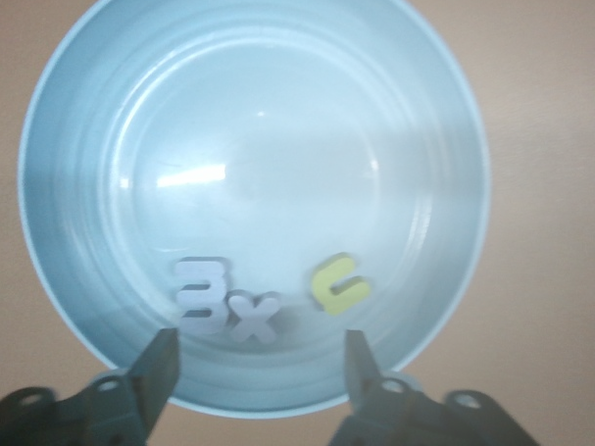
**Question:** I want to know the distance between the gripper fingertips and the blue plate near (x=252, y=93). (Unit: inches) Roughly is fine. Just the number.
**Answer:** 5

